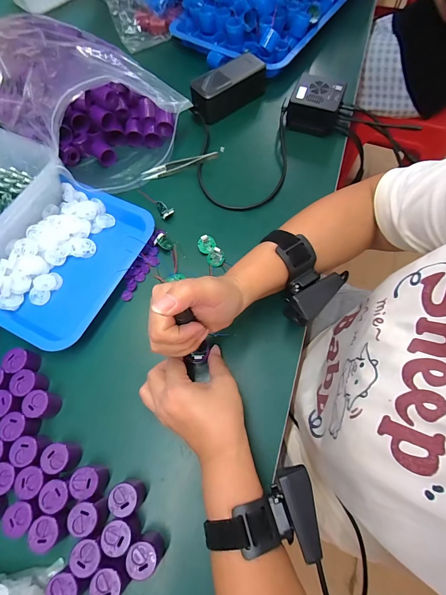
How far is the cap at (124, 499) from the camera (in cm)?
30.6
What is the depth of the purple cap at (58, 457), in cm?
32.3
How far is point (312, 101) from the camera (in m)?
0.470
